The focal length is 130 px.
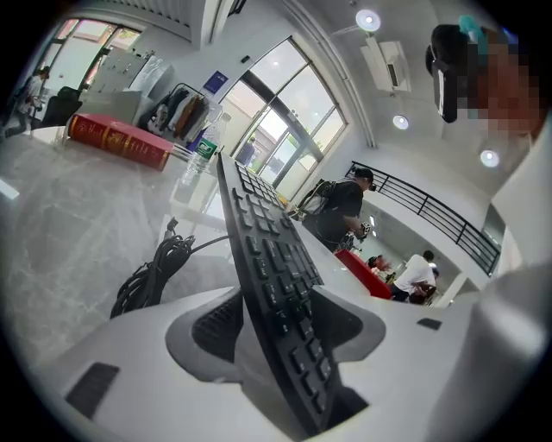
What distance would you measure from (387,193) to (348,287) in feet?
16.911

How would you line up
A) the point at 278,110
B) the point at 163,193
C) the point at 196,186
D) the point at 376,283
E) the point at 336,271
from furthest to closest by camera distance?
the point at 278,110 → the point at 376,283 → the point at 336,271 → the point at 196,186 → the point at 163,193

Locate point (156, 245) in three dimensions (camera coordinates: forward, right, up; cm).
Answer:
(10.8, -12.8, -2.3)

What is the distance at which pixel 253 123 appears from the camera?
112.50 inches

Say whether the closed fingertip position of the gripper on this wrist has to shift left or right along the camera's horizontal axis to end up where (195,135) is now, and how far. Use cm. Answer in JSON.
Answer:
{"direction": "left", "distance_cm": 150.9}

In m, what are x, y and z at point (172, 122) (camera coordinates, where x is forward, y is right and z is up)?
(1.506, -1.764, 1.711)

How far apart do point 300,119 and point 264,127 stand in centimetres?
122.9

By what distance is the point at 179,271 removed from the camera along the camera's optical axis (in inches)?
4.32

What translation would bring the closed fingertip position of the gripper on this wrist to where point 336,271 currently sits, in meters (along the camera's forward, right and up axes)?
(0.371, 0.227, -0.137)

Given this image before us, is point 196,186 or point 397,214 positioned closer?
point 196,186

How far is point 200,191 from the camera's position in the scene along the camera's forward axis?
0.310m

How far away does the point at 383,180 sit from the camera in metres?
3.967

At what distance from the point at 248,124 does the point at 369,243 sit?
289.82 inches

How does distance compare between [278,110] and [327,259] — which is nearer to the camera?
[327,259]

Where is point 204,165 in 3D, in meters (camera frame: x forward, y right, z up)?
(0.402, -0.257, 0.206)

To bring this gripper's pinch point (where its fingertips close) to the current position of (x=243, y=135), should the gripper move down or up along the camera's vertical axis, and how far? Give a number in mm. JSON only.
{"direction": "up", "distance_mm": 2304}

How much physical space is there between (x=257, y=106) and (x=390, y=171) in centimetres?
501.3

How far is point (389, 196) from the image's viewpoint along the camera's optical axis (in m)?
3.737

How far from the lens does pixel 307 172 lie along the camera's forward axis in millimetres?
4549

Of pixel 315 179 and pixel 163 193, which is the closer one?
pixel 163 193

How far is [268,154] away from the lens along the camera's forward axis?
3.565 m

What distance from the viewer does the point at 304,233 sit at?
75.1 centimetres

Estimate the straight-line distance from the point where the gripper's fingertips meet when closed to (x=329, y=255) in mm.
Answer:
620

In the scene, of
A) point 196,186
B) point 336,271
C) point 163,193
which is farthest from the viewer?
point 336,271

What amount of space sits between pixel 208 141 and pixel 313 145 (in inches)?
179.57

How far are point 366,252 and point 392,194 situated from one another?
3.458 meters

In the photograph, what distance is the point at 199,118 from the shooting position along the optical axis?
175.9 cm
